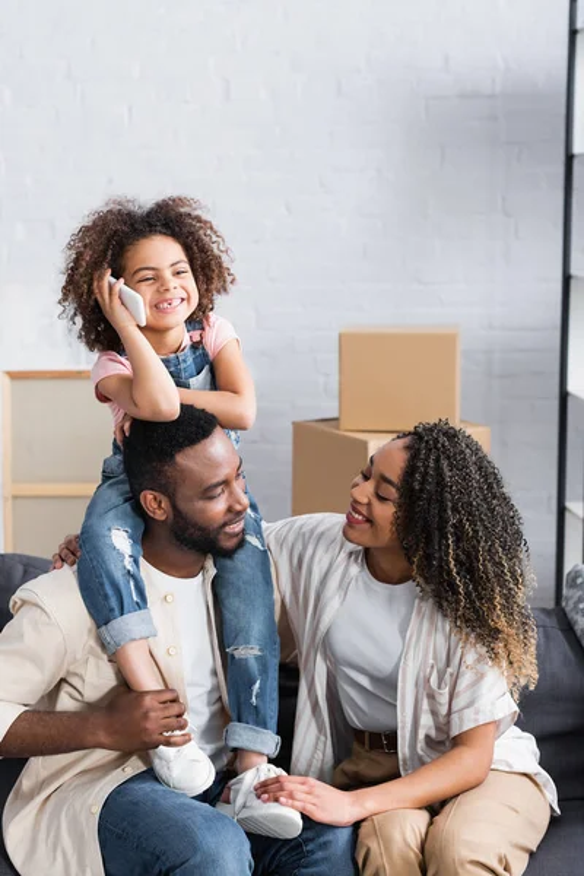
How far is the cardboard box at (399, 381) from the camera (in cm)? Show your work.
Edges: (338, 380), (459, 380)
True size ≈ 34.3 cm
Size in pixels = 459 - 338 = 121 px
Focal length ≈ 1320 px
Depth = focal length * true size / size in pixels = 1320 * 34.3 / 121 = 374.2 cm
